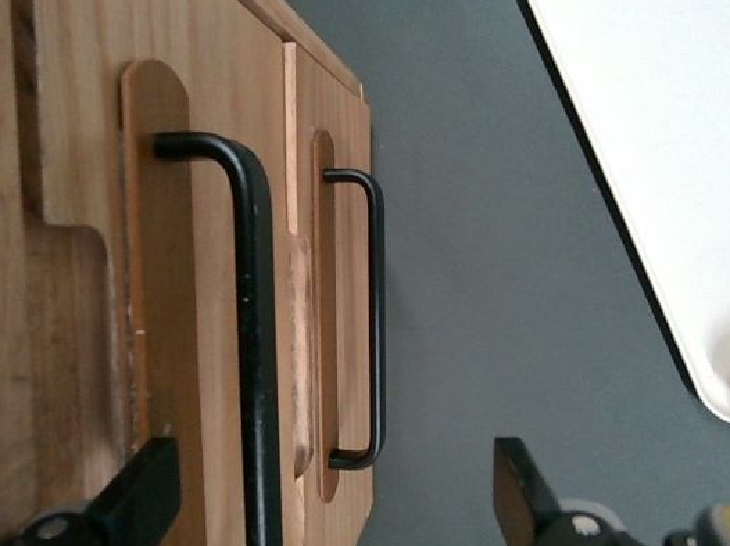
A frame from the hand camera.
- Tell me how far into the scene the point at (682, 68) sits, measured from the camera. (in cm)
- 35.7 centimetres
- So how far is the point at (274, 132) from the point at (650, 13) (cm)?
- 28.2 centimetres
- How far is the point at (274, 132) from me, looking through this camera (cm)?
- 25.1 centimetres
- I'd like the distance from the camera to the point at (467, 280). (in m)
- 0.411 metres
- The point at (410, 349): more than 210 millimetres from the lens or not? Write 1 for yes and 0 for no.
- 1
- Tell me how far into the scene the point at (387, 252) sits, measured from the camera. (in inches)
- 16.7 inches
